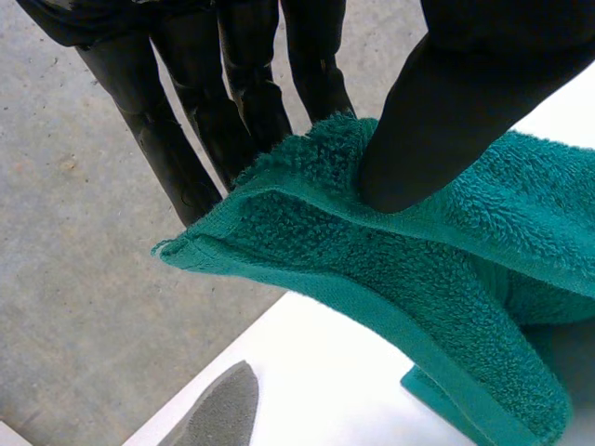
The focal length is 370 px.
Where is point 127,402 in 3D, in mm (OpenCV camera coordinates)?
(-292, 303, 619)

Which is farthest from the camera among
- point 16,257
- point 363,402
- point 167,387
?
point 167,387

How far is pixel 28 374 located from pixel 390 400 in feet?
1.84

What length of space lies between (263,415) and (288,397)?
0.04 meters

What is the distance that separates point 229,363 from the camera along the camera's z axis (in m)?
0.61

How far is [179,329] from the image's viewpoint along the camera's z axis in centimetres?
64.5

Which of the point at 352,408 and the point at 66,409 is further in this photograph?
the point at 66,409

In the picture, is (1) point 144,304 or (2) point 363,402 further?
(1) point 144,304

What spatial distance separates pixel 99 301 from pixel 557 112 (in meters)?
0.82

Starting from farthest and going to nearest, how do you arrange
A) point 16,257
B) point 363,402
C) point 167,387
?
point 167,387, point 16,257, point 363,402

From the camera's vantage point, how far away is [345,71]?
2.432 ft

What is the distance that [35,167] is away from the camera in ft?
1.83

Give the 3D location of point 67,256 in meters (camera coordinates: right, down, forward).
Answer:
(-0.369, 0.049, 0.579)

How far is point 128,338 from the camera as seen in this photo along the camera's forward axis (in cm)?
61.6

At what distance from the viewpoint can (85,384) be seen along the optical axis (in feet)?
1.95

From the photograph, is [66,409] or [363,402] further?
[66,409]

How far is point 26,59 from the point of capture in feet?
1.80

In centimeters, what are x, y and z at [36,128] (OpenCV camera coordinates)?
(-40.3, -15.0, 55.7)

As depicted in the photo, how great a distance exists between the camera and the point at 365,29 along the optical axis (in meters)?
0.76

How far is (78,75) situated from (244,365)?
20.36 inches

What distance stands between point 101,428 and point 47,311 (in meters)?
0.22

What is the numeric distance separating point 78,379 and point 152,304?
16.3cm

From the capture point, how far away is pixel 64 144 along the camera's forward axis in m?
0.57
